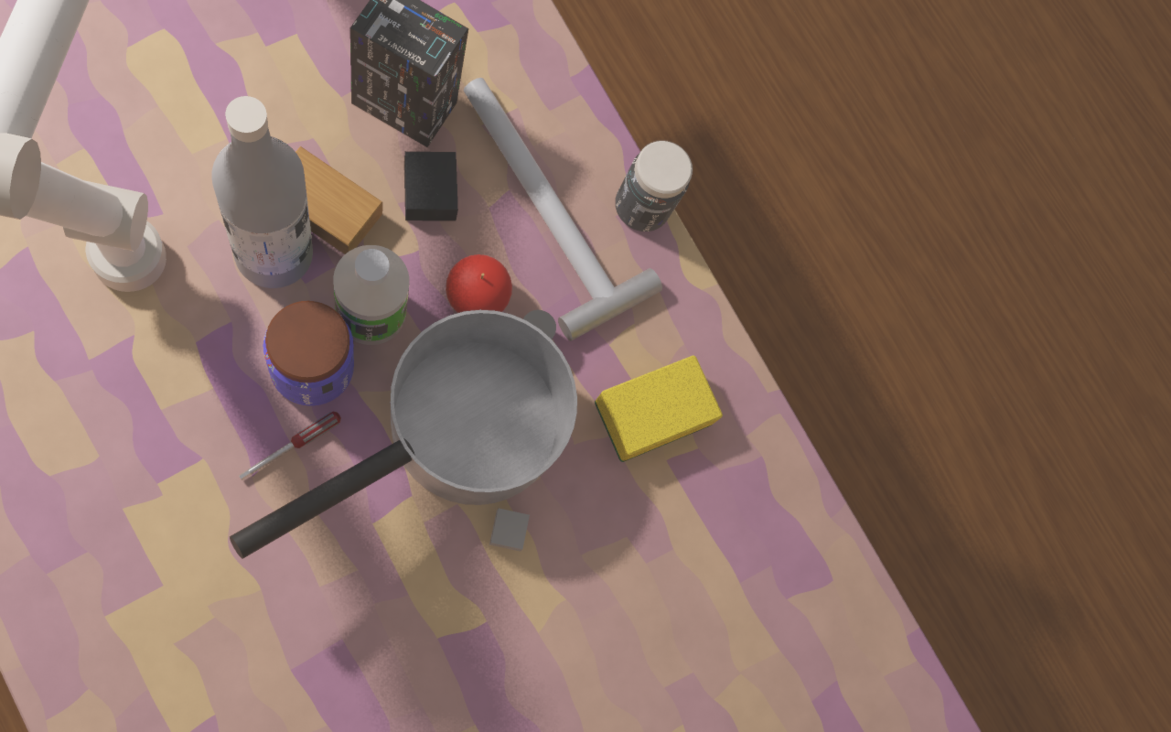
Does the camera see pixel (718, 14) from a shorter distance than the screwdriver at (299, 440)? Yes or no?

No.

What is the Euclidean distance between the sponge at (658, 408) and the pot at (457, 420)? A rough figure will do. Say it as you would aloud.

Twenty centimetres.

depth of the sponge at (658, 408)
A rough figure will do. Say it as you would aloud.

One hundred nineteen centimetres.

